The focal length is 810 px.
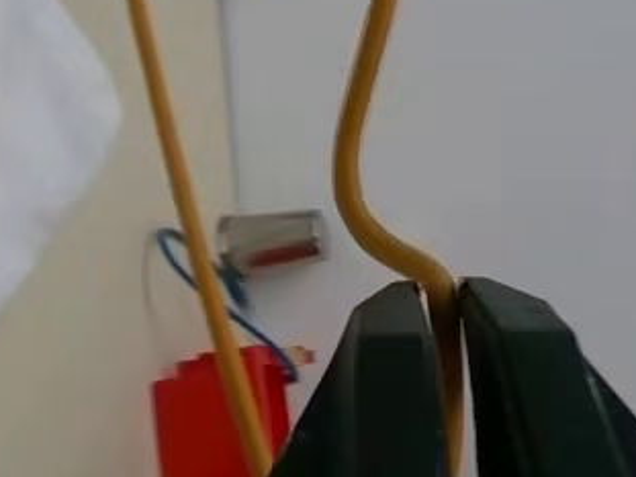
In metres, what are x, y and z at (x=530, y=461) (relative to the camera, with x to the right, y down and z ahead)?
(0.017, 0.018, 0.063)

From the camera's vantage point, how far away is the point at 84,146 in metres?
0.460

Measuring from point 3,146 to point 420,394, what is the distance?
1.145 ft

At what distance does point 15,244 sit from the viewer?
1.227ft

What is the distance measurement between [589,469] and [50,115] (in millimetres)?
407

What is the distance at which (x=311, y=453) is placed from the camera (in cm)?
6.7

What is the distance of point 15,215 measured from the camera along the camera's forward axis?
1.242 feet

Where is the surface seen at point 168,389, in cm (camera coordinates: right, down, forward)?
(-9.2, 9.4, 50.5)

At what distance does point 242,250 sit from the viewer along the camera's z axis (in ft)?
2.168

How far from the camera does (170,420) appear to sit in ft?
1.643

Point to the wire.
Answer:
(371, 50)

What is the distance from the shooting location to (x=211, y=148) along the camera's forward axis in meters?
0.684

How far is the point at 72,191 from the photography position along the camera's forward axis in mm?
441
